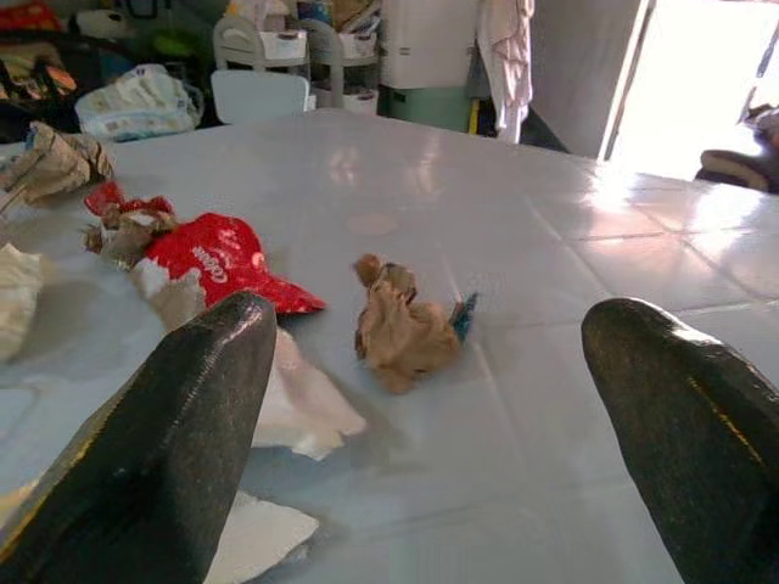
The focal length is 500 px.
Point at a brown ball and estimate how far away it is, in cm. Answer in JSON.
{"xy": [409, 329], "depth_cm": 25.2}
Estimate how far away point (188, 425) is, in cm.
6.2
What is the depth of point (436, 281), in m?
0.364
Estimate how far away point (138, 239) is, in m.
0.336
